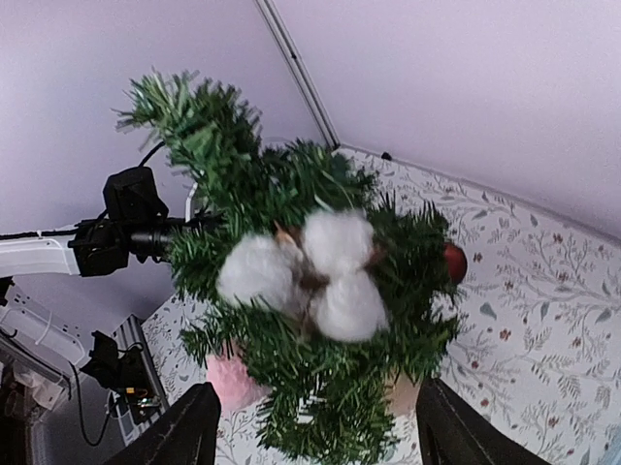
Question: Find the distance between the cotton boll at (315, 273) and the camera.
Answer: 15.7cm

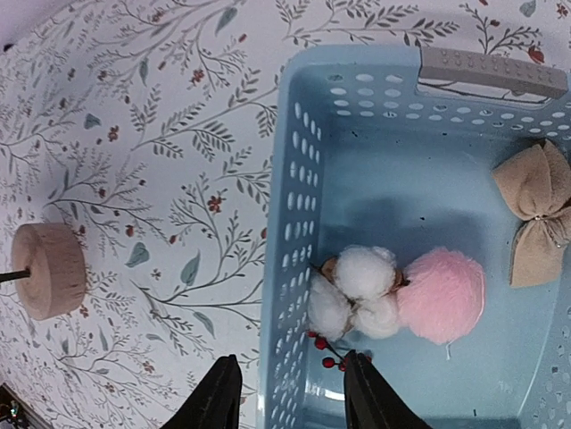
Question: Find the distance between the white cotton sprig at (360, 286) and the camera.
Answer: 16.6cm

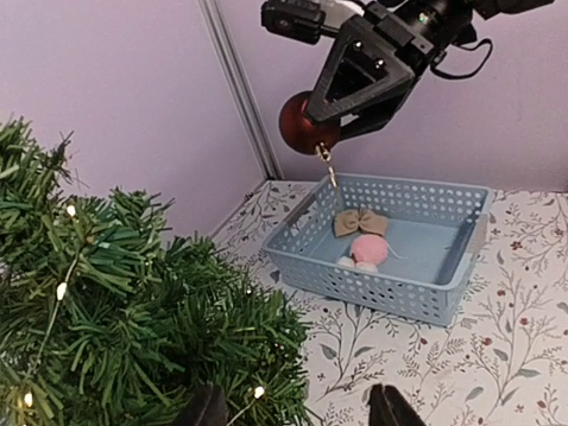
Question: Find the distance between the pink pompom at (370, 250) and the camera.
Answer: 58.2cm

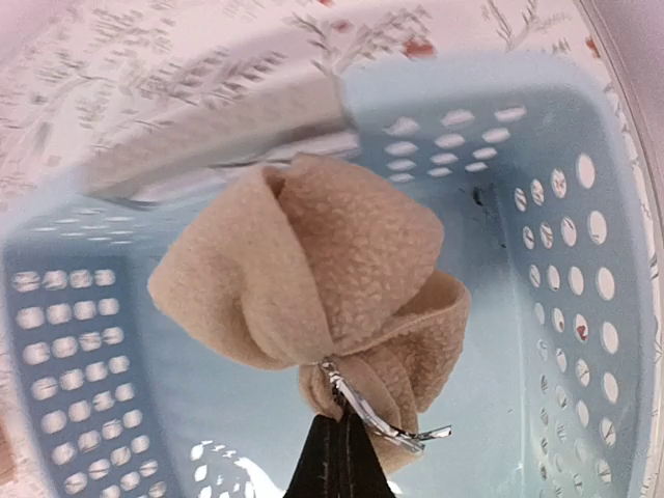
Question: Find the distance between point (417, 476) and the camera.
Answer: 14.4cm

